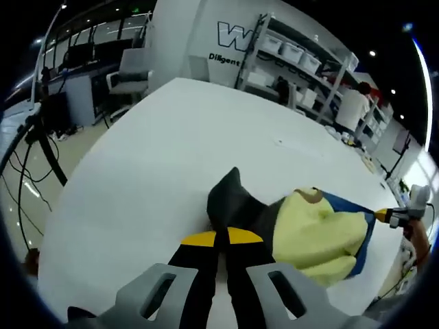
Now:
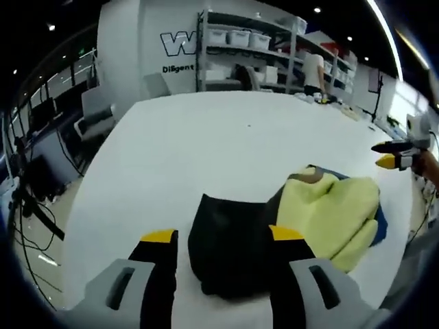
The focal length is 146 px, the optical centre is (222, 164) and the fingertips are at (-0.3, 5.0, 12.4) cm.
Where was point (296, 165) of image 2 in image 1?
[303, 184]
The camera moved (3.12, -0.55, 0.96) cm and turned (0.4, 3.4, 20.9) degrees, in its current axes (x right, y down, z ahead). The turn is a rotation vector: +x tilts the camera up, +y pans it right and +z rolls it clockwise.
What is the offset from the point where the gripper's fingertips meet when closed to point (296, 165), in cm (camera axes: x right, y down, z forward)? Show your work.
In image 1: (303, 184)
Lens distortion: too large to triangulate
Depth ~ 29.8 cm
Right of the camera ~ 16.6 cm
Down from the camera ~ 0.2 cm
Offset = (right, down, depth) - fingertips = (16.6, 0.2, 29.8) - (-0.3, 5.0, 12.4) = (16.9, -4.8, 17.4) cm
Between the fingers? no
